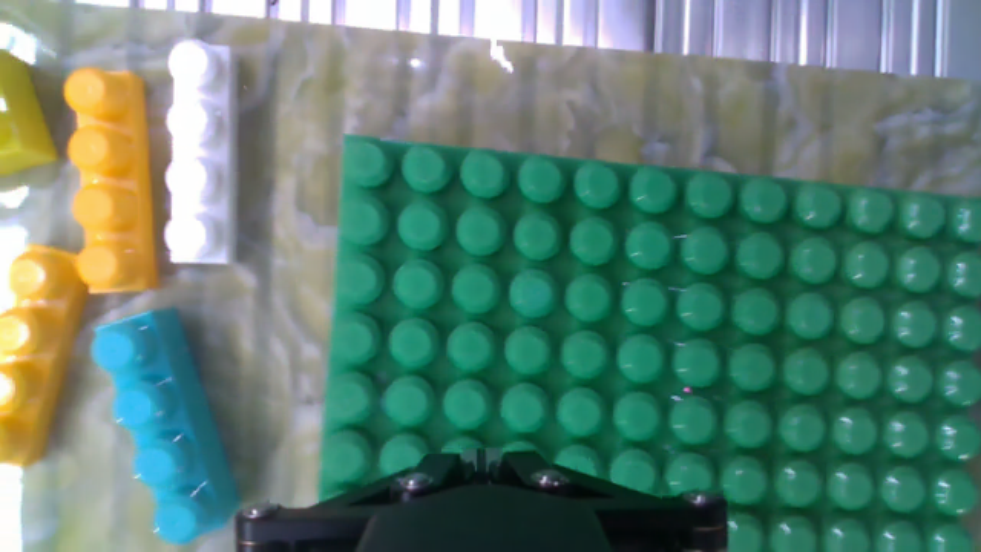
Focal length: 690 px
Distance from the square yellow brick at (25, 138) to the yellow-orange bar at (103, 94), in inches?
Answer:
2.0
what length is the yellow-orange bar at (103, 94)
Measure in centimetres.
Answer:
12.1
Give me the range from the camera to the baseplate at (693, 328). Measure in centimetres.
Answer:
38.9
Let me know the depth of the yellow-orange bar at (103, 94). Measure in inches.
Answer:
15.0
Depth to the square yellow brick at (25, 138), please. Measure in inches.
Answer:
15.1
